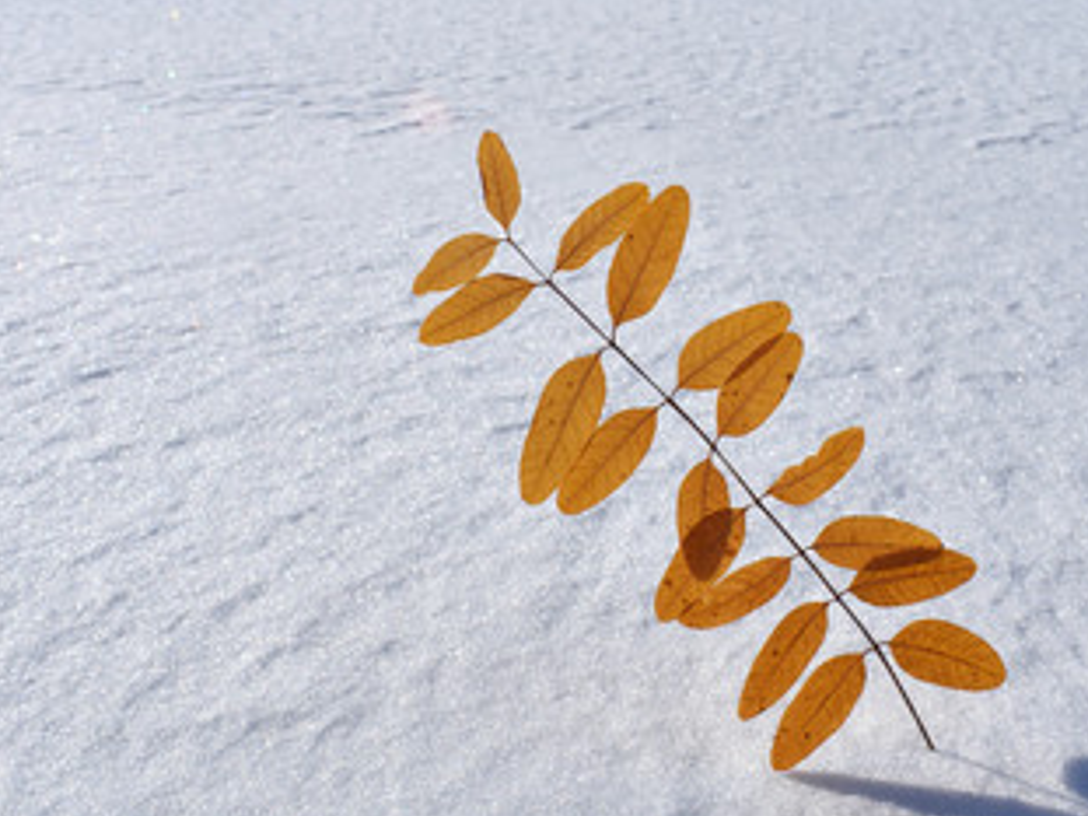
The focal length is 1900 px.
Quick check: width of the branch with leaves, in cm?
Just about 7.4 cm.
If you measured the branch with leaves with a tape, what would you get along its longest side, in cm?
Somewhere around 19.9 cm.
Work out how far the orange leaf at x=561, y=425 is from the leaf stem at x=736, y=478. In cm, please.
Just about 6.1 cm.
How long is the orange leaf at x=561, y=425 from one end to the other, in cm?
4.2 cm or so.
